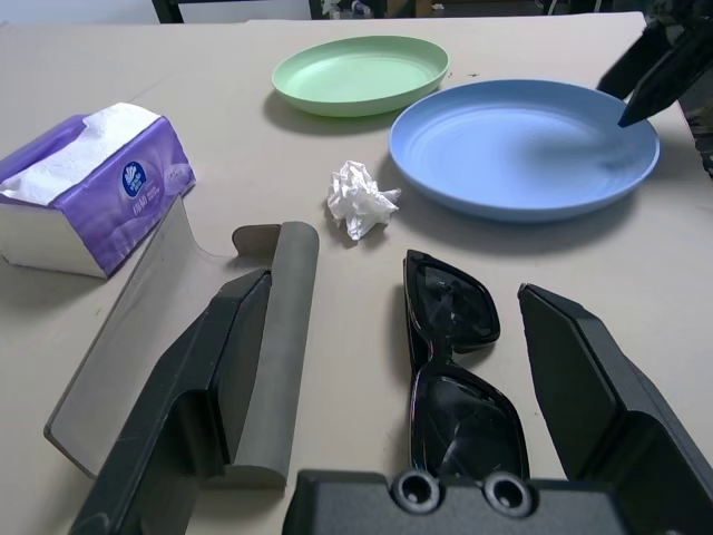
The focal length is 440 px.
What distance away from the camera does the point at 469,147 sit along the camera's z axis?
0.37 m

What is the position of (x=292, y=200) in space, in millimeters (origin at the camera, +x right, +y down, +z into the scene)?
(-50, -56, 351)

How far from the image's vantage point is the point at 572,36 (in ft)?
1.81

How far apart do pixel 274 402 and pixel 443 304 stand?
10.3 cm

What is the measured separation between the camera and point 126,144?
11.88 inches

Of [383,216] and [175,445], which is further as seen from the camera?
[383,216]

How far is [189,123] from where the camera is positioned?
1.529ft

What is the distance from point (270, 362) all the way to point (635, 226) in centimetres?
25.6

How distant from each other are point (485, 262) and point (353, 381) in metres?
0.12

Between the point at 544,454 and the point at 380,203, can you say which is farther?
the point at 380,203

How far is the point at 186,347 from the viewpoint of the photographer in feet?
0.29

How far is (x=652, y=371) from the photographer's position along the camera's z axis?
0.22 m

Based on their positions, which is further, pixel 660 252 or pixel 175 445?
pixel 660 252

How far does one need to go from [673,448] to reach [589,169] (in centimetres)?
30.8

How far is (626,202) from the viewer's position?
0.31 m

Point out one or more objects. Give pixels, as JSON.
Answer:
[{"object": "sunglasses", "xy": [452, 357]}]

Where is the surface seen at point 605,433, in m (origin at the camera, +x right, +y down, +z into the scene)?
(0.047, 0.031, 0.082)

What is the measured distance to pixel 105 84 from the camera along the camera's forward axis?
569mm
